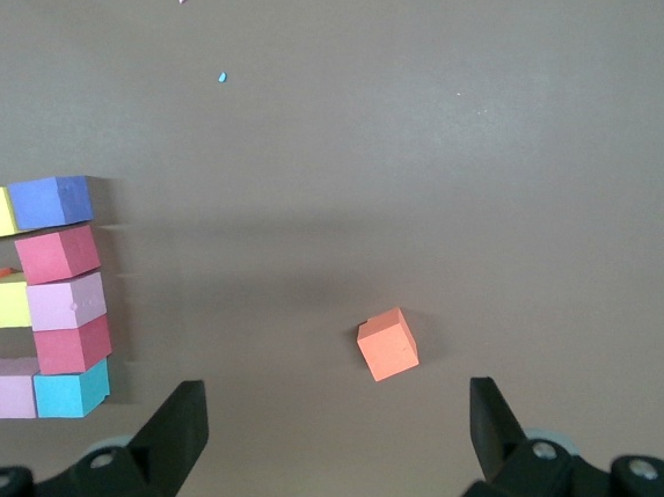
With x increasing rightward, is the step dx from the purple block near (x=66, y=305) to the image centre positive?
(1) yes
(2) no
1

Suppose the image is rotated 180 degrees. Which of the bluish block near (x=56, y=201) or the cube near (x=387, y=346) would end up nearer the bottom edge?
(1) the cube
(2) the bluish block
2

Is it false that the bluish block near (x=56, y=201) sits left of the photo's centre?
(1) no
(2) yes
1

Sweeping across the picture rightward, which of the cube near (x=387, y=346) or the purple block near (x=66, y=305) gets touched first?
(1) the purple block
(2) the cube
1

